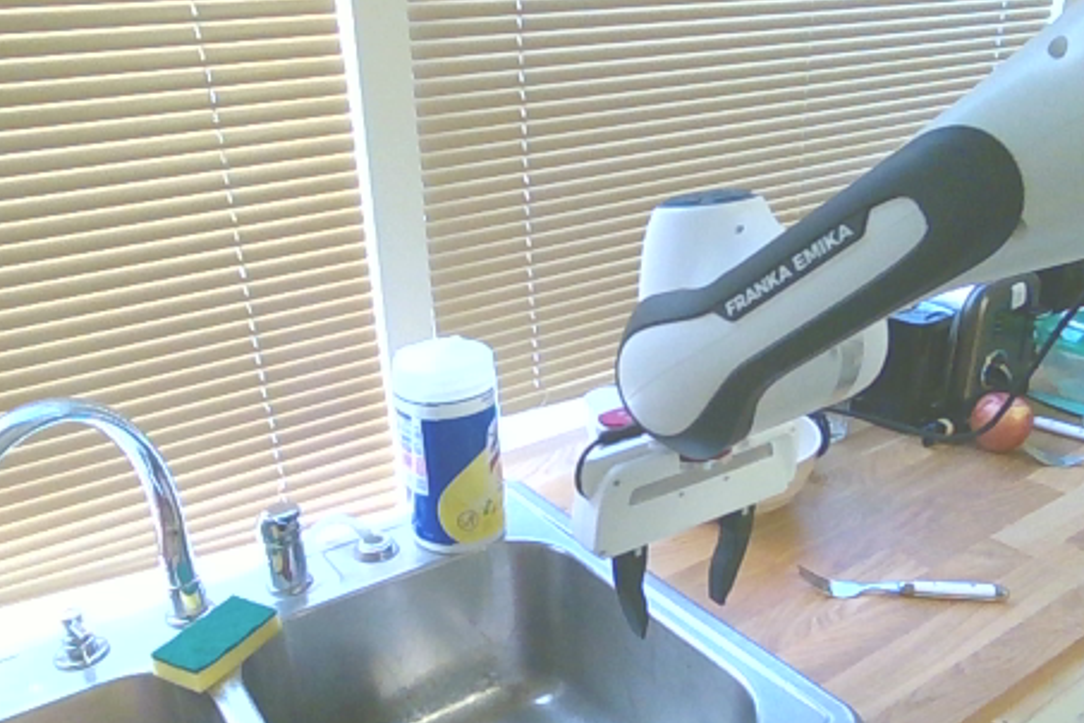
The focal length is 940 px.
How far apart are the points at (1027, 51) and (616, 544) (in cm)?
41.1
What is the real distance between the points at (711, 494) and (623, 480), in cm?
9.3
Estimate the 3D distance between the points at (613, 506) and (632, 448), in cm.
4.5
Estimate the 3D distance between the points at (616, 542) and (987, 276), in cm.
34.1
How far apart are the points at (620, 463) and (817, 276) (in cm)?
25.0
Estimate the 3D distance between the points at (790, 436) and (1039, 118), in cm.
37.9
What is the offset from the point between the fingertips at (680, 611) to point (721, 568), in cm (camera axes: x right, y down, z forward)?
3.5, -3.6, 0.2
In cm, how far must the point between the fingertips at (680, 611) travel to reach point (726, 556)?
6.0
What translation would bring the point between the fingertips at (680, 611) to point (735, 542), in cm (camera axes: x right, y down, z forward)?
4.3, -6.0, -1.4
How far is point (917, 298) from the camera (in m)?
0.44
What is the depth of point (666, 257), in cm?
63.1
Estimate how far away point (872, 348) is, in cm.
57.7
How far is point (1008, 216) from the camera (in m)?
0.40
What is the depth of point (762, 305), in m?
0.48
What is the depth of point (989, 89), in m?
0.41
